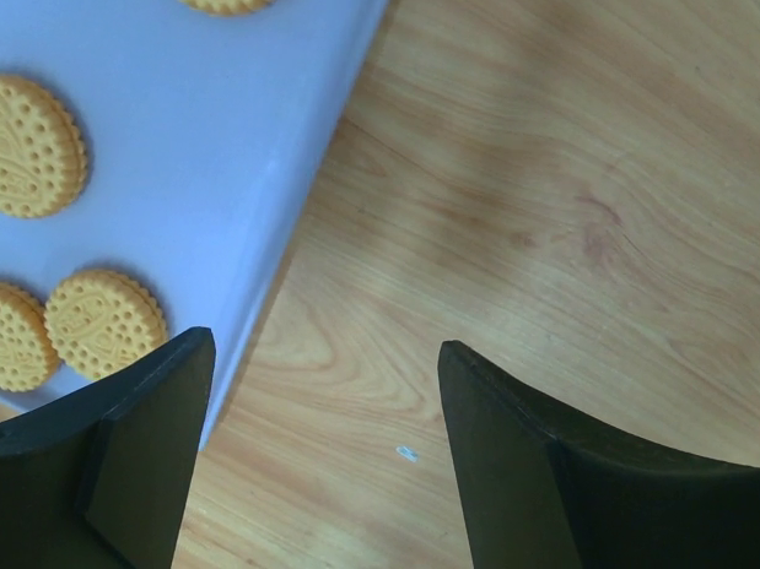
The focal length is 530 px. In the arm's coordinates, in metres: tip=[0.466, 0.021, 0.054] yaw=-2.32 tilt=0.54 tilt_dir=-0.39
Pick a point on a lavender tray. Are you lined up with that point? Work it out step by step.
Lavender tray: pixel (201, 128)
Where the gripper would land: (346, 298)
Offset right in the picture ≈ -0.049 m
Offset up in the picture ≈ 0.054 m
Picture right, in the arm's axes = (cos(yaw), sin(yaw)) = (cos(-2.32), sin(-2.32)) = (-0.681, -0.732)
Picture up, in the arm's axes = (-sin(yaw), cos(yaw)) = (0.732, -0.681)
Move = offset right * picture right + offset up * picture up = -0.049 * (-0.681, -0.732) + 0.054 * (0.732, -0.681) = (0.073, -0.001) m
Target = tip + move = (0.466, 0.021) + (0.073, -0.001) = (0.539, 0.020) m
Length of the move = sqrt(0.073^2 + (-0.001)^2) = 0.073 m
Lined up (within 0.02 m)? 0.073 >= 0.02, so no
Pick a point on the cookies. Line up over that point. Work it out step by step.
Cookies: pixel (15, 145)
Where the gripper would land: (346, 298)
Offset right in the picture ≈ -0.111 m
Offset up in the picture ≈ 0.048 m
Picture right, in the arm's axes = (cos(yaw), sin(yaw)) = (cos(-2.32), sin(-2.32)) = (-0.681, -0.732)
Picture up, in the arm's axes = (-sin(yaw), cos(yaw)) = (0.732, -0.681)
Move = offset right * picture right + offset up * picture up = -0.111 * (-0.681, -0.732) + 0.048 * (0.732, -0.681) = (0.111, 0.049) m
Target = tip + move = (0.466, 0.021) + (0.111, 0.049) = (0.577, 0.070) m
Length of the move = sqrt(0.111^2 + 0.049^2) = 0.121 m
Already lined up (within 0.02 m)? 0.121 >= 0.02, so no
